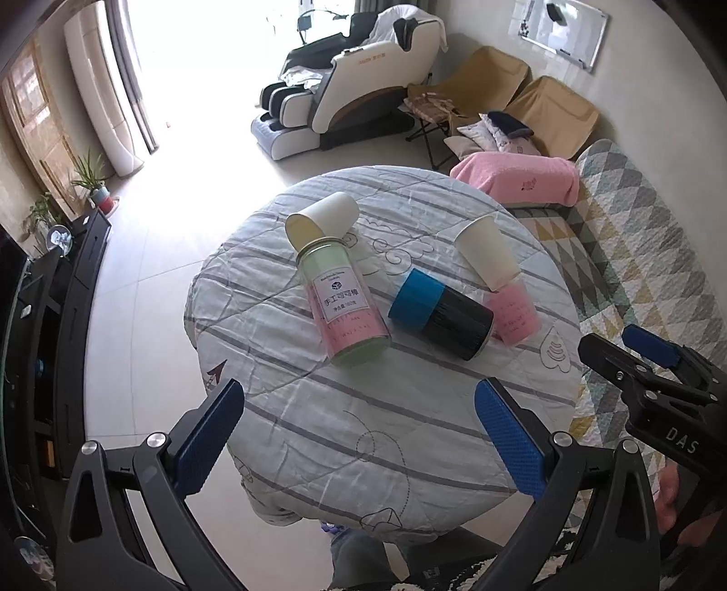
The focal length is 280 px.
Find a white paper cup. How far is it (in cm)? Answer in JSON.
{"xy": [331, 216], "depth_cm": 33.8}
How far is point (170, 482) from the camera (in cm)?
4.9
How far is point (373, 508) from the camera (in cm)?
22.9
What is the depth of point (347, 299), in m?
0.274
